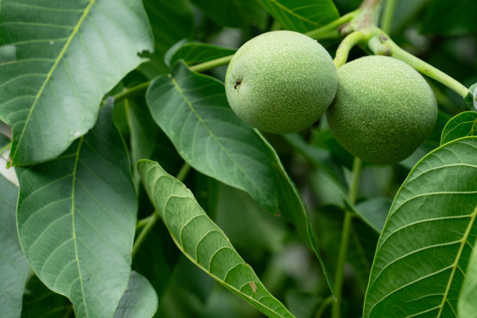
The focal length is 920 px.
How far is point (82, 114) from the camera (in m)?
0.366
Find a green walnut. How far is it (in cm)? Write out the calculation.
Position in the image: (381, 109)
Edges: (344, 64), (414, 150)
Span in pixels = sqrt((414 - 344)**2 + (150 - 64)**2) = 111 px
Actual span ~ 4.3 cm
Distance = focal length * actual span / span in pixels = 920 * 4.3 / 111 = 35.6 cm
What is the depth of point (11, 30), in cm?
37.5
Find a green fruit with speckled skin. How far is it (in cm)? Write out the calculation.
Position in the image: (281, 82)
Edges: (225, 90), (336, 73)
Span in pixels = sqrt((336 - 225)**2 + (90 - 73)**2) = 112 px
Actual span ~ 4.2 cm
Distance = focal length * actual span / span in pixels = 920 * 4.2 / 112 = 34.5 cm
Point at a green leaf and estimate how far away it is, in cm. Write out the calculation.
Position in the image: (224, 144)
Edges: (157, 78), (328, 279)
Span in pixels = sqrt((328 - 157)**2 + (279 - 78)**2) = 264 px
Actual span ~ 10.9 cm
Distance = focal length * actual span / span in pixels = 920 * 10.9 / 264 = 38.0 cm
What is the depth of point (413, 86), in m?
0.361
